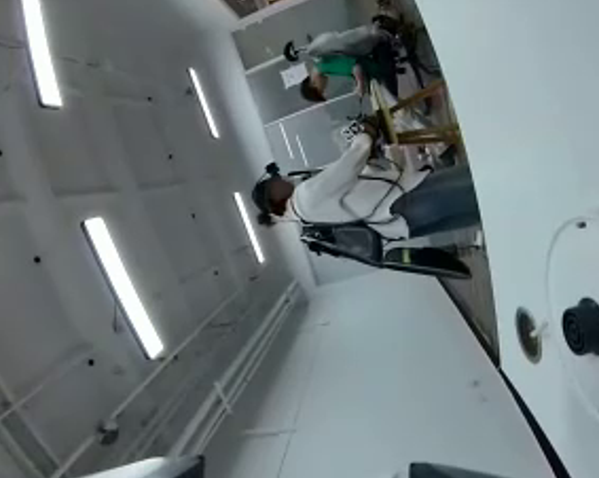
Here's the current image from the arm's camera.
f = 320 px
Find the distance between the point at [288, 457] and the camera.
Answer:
2.359m
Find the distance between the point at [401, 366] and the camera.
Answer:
3.096m
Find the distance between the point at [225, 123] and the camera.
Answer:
5.739m
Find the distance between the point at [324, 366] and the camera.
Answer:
3.668m
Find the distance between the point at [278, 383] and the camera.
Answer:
3.647m
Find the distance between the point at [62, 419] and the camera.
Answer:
1.938m
